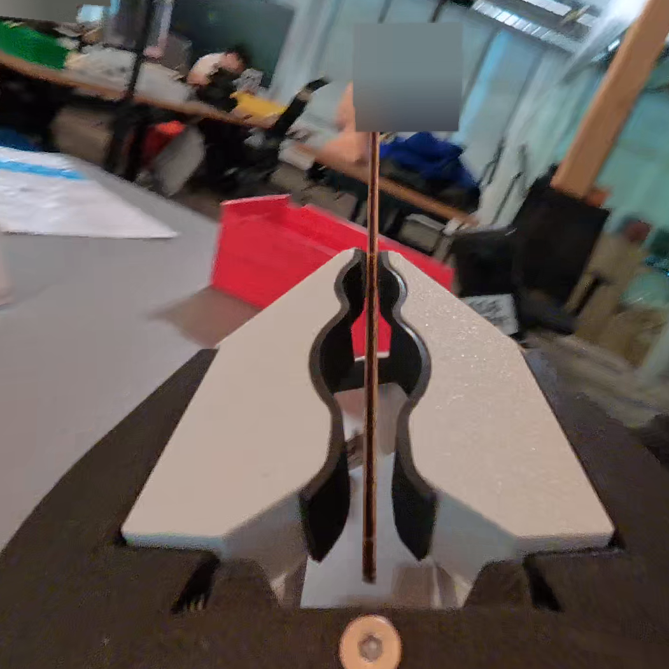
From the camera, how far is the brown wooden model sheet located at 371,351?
In this image, the depth of the brown wooden model sheet located at 371,351 is roughly 17.4 cm.

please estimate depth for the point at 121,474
The point at 121,474 is at a depth of 7.7 cm.

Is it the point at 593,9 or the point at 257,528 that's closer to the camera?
When the point at 593,9 and the point at 257,528 are compared by distance to the camera, the closer is the point at 257,528.

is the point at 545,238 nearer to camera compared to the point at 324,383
No

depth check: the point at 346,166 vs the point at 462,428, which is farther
Of the point at 346,166 and the point at 462,428, the one sitting further away is the point at 346,166.

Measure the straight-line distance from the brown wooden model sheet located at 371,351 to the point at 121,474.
The 3D distance between the brown wooden model sheet located at 371,351 and the point at 121,474 comes to 10.7 cm.

